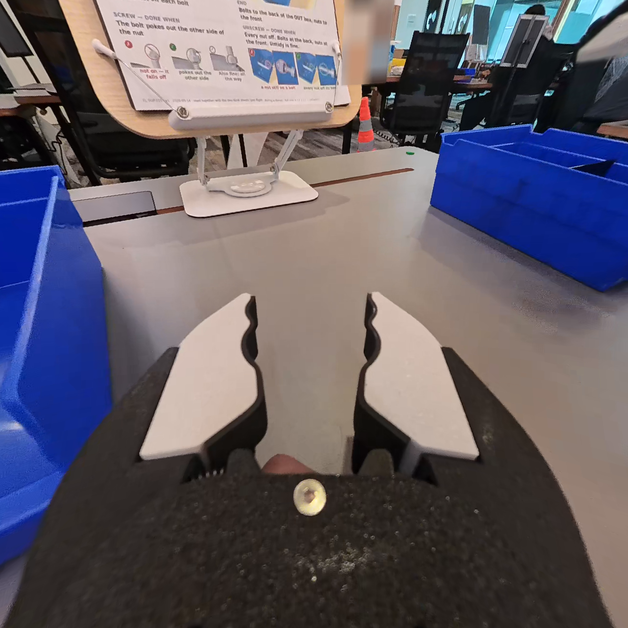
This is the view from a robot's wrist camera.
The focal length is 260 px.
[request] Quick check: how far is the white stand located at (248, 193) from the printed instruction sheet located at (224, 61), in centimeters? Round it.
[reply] Just about 17 centimeters.
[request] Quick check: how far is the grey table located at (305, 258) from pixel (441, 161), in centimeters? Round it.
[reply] Just about 27 centimeters.
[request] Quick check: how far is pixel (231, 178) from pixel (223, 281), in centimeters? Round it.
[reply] Just about 33 centimeters.
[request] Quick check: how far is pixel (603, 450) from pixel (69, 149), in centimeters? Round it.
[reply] Just about 346 centimeters.
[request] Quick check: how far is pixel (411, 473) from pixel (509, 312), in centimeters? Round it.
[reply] Just about 27 centimeters.
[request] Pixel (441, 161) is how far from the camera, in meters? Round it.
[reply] It's roughly 0.40 meters from the lens.
